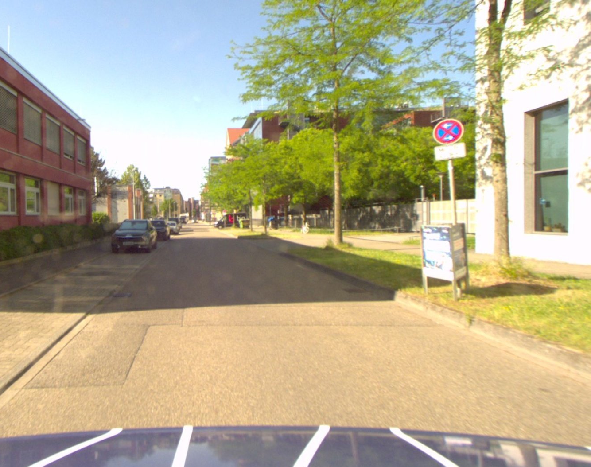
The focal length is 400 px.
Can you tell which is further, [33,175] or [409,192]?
[409,192]

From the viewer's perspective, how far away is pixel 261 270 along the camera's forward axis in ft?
43.9

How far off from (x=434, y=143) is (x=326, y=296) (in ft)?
12.5

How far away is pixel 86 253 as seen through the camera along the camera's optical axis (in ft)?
56.9

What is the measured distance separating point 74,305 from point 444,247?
677 centimetres

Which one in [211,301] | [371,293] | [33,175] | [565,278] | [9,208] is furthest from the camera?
[33,175]

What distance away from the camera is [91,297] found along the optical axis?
8088 millimetres

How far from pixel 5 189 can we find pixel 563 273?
62.6ft

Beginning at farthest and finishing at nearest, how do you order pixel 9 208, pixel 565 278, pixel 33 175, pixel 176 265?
1. pixel 33 175
2. pixel 9 208
3. pixel 176 265
4. pixel 565 278

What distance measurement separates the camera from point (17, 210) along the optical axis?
51.8 feet

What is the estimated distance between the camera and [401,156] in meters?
35.8

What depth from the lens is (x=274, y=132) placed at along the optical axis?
61.8 metres

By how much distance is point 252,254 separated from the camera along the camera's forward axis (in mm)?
18833

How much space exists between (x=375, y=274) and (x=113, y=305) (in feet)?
22.4

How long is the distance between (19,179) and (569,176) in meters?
19.7

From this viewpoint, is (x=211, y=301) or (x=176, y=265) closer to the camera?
(x=211, y=301)

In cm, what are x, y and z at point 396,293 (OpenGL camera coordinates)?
(185, -119, -895)

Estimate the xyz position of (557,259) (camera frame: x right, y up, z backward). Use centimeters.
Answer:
(700, -72, -1385)

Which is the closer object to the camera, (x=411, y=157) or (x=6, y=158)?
(x=6, y=158)

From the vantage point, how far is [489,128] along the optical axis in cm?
862

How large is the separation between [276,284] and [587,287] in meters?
6.10

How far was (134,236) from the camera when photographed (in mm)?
17573

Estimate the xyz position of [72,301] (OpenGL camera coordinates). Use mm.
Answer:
(-4711, -1453, -7679)
